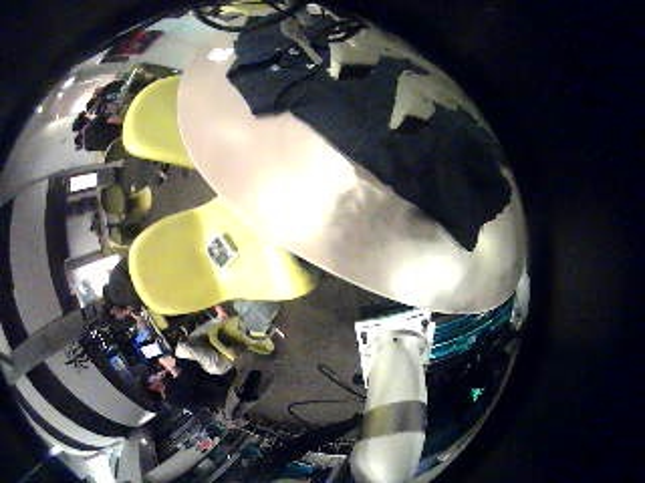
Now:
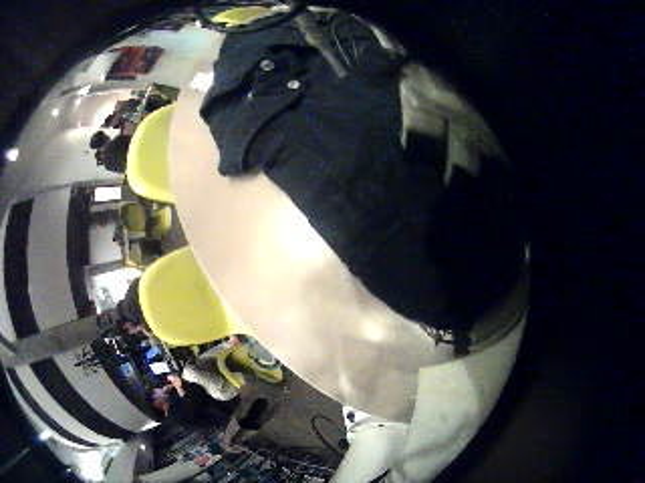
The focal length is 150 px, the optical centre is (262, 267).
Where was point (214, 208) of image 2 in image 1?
[240, 141]
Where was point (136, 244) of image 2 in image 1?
[115, 229]
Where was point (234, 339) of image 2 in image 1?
[223, 313]
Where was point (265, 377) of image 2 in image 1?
[256, 349]
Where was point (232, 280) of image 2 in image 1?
[257, 195]
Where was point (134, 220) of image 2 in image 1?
[113, 203]
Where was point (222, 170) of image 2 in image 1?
[254, 110]
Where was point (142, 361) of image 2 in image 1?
[132, 347]
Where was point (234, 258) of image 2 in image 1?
[261, 175]
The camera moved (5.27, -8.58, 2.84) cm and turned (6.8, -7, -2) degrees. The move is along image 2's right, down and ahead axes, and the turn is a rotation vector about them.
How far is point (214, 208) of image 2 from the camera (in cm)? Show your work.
Match in image 1: (240, 141)
Lens distortion: too large to triangulate
Estimated depth ≈ 16.2 cm
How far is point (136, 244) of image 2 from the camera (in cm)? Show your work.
Match in image 1: (115, 229)
Lens distortion: too large to triangulate
Estimated depth ≈ 245.9 cm
